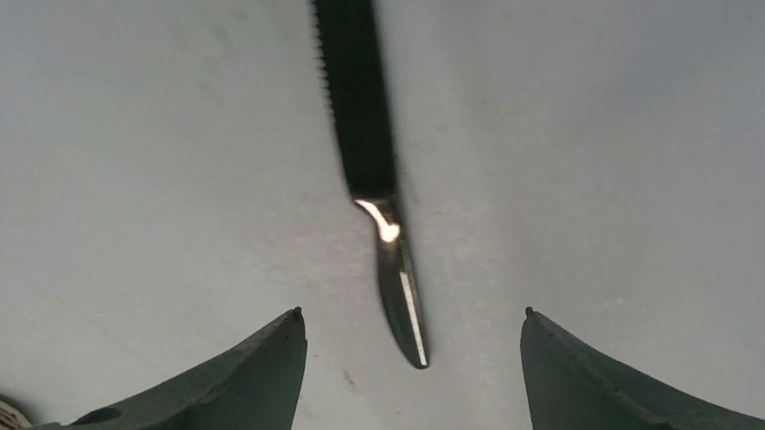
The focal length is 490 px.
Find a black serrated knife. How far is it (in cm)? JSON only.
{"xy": [364, 95], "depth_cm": 15.4}
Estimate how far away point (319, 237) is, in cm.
20.1
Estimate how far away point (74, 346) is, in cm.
28.7
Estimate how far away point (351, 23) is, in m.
0.139
